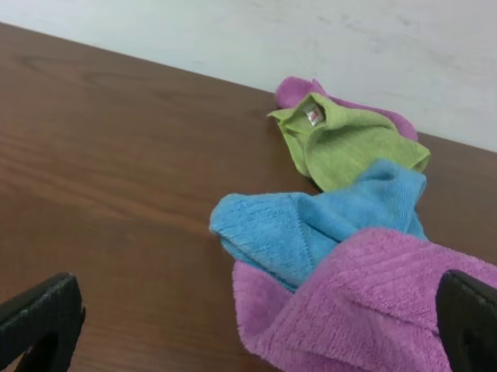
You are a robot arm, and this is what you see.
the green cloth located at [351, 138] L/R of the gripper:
Right
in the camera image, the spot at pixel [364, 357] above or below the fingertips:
Below
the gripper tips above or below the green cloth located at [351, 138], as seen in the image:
Below
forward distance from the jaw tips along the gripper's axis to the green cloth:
330 millimeters
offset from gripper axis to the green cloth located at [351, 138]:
111 millimeters right / 77 millimeters down
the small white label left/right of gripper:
Right
